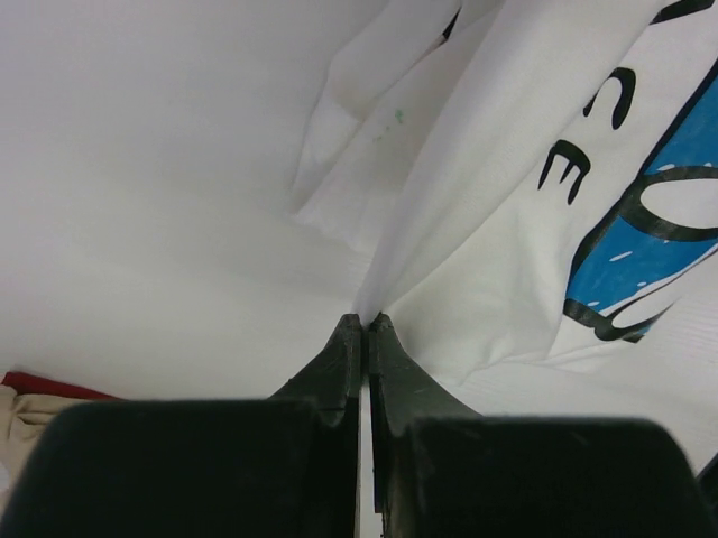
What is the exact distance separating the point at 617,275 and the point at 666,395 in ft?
0.40

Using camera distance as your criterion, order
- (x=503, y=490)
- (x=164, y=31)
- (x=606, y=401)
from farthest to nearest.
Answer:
(x=606, y=401), (x=164, y=31), (x=503, y=490)

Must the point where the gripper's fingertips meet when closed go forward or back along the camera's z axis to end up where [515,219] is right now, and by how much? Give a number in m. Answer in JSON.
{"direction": "forward", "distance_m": 0.078}

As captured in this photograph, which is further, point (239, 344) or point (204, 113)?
point (239, 344)

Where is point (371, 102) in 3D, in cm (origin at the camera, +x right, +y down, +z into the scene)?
(0.4, -8.8, 23.1)

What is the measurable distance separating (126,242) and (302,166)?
13.4cm

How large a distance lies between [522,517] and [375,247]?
242 millimetres

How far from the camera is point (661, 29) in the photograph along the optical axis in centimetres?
17.5

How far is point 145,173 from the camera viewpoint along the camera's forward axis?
0.27 m

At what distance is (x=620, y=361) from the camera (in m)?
0.29

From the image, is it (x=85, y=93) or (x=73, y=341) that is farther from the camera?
(x=73, y=341)

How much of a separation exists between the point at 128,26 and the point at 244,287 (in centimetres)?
16.1

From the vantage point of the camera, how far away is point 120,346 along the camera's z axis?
0.33 meters

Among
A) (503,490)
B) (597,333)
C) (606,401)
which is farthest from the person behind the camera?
(606,401)

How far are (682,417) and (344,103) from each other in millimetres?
309

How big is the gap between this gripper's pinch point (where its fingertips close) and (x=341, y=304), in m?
0.14

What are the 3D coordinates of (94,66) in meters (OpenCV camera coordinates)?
(-0.150, -0.113, 0.240)

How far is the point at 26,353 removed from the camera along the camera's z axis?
34.4 centimetres

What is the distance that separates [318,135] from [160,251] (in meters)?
0.13

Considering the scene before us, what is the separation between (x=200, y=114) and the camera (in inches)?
9.65

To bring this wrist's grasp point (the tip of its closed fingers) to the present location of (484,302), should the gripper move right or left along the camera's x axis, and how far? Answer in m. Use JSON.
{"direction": "right", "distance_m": 0.067}

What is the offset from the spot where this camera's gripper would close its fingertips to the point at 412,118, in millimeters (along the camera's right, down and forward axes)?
(24, -97, 77)

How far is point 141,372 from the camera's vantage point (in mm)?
339

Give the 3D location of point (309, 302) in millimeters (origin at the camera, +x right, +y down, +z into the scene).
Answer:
(-37, 22, 292)

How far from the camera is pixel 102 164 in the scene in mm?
265

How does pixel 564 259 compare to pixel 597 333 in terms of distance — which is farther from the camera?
pixel 597 333

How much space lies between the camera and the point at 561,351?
0.902 ft
